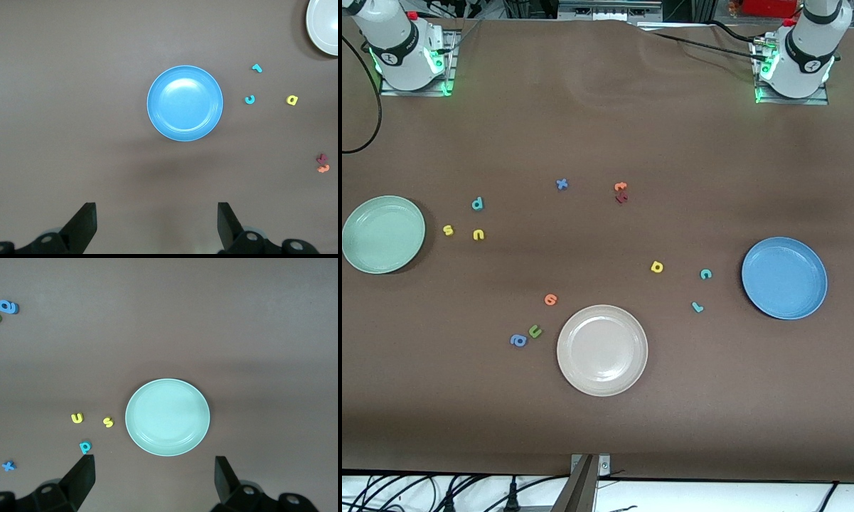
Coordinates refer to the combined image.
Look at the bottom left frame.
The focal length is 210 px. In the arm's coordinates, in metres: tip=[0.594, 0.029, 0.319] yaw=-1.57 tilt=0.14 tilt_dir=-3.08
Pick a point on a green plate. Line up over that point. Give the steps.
Green plate: pixel (167, 416)
Going straight down, the gripper lands at: (162, 379)
Offset right in the picture ≈ 0.008 m
Offset up in the picture ≈ -0.099 m
Picture right, in the arm's axes = (cos(yaw), sin(yaw)) = (cos(-1.57), sin(-1.57)) = (0.001, -1.000)
Picture up, in the arm's axes = (-sin(yaw), cos(yaw)) = (1.000, 0.001)
Move = offset right × picture right + offset up × picture up = 0.008 × (0.001, -1.000) + (-0.099) × (1.000, 0.001) = (-0.099, -0.008) m
Goal = tip + move = (0.594, 0.029) + (-0.099, -0.008) = (0.495, 0.021) m
Distance to move = √((-0.099)² + (-0.008)²) = 0.099 m
Lined up before the move (within 0.02 m)? 0.099 ≥ 0.02, so no
